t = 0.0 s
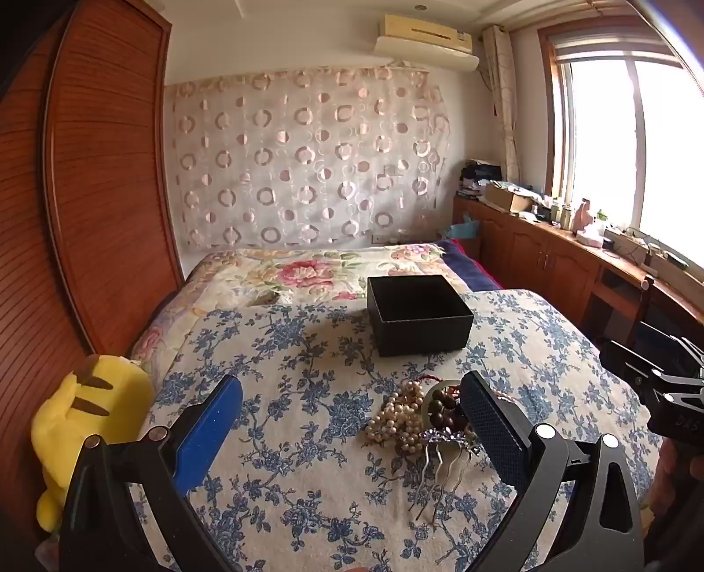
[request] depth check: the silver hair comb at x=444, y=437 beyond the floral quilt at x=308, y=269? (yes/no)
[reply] no
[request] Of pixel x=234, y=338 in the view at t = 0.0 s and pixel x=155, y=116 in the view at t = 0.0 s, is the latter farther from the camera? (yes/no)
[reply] yes
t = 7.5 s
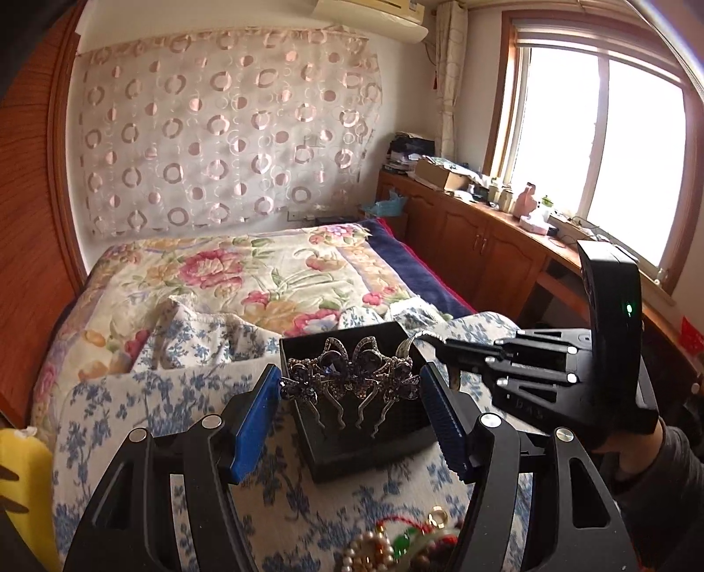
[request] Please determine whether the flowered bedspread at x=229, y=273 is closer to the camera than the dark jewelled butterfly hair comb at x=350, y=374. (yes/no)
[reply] no
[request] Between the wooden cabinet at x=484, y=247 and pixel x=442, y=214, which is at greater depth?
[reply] Pixel x=442, y=214 is further.
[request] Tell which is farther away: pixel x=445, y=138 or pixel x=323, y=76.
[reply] Pixel x=445, y=138.
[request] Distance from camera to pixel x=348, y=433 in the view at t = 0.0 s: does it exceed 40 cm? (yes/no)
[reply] no
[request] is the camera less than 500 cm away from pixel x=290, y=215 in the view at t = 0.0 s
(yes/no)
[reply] yes
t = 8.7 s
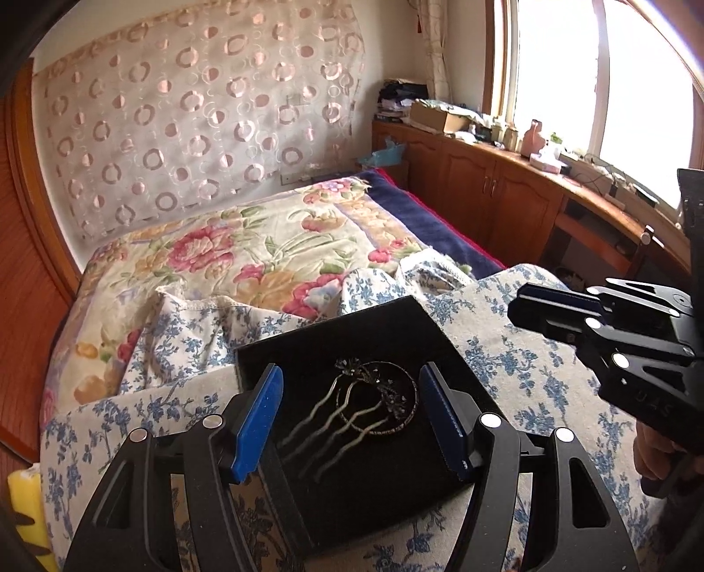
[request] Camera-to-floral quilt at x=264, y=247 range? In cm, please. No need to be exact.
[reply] I'd estimate 86 cm.
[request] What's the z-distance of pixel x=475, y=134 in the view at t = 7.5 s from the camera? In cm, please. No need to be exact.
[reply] Roughly 161 cm.
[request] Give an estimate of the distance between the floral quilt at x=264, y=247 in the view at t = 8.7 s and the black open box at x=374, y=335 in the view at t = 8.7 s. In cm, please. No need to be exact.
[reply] Somewhere around 76 cm.
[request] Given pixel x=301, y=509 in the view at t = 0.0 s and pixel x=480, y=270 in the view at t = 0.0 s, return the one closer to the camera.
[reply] That would be pixel x=301, y=509 in the view at t = 0.0 s.
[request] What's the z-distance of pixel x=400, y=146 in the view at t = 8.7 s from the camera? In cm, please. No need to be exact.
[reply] It's 158 cm away.
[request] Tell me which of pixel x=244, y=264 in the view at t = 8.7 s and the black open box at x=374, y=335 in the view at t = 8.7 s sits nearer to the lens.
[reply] The black open box at x=374, y=335 in the view at t = 8.7 s sits closer.
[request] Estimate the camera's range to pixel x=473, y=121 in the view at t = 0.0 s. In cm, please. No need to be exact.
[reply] Estimated at 187 cm.
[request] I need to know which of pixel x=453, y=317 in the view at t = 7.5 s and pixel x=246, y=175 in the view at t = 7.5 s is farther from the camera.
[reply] That would be pixel x=246, y=175 in the view at t = 7.5 s.
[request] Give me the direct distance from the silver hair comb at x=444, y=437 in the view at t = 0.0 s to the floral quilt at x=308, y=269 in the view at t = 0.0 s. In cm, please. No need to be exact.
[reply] They're about 117 cm apart.
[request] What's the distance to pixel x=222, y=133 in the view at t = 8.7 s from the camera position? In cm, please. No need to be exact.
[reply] Somewhere near 137 cm.
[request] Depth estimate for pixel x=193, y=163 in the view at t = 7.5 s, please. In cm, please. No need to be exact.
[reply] 144 cm from the camera.
